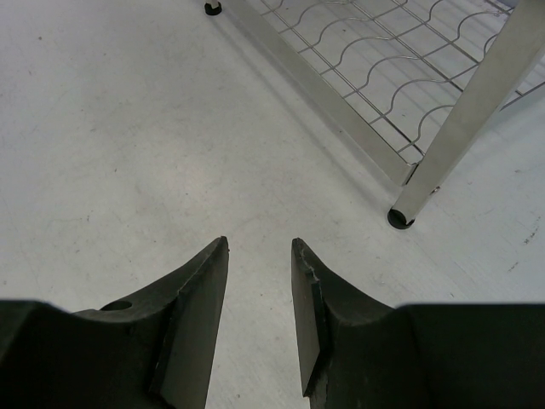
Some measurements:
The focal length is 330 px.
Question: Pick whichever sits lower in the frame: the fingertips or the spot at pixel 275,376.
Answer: The spot at pixel 275,376.

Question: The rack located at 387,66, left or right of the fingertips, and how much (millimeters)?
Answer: Right: 140 mm.

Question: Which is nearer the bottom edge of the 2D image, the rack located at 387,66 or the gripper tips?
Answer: The gripper tips.

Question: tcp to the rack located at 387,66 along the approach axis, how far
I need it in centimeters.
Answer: 30.2 cm.

